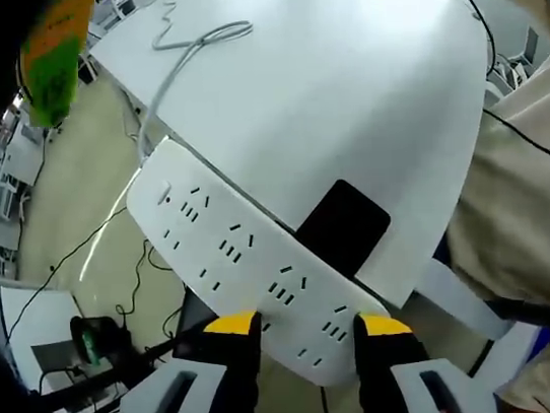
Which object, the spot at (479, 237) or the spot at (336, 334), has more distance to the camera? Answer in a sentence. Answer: Comparing the spot at (336, 334) and the spot at (479, 237), the more distant object is the spot at (479, 237).
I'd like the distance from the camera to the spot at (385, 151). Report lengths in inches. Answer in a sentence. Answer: The depth of the spot at (385, 151) is 5.9 inches.
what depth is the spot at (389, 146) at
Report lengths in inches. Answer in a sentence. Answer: In camera coordinates, the spot at (389, 146) has a depth of 6.0 inches.
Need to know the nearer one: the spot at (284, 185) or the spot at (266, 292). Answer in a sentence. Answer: Looking at the spot at (284, 185) and the spot at (266, 292), what sits nearer the lens is the spot at (266, 292).
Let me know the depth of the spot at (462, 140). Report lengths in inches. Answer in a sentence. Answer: The depth at the spot at (462, 140) is 5.8 inches.
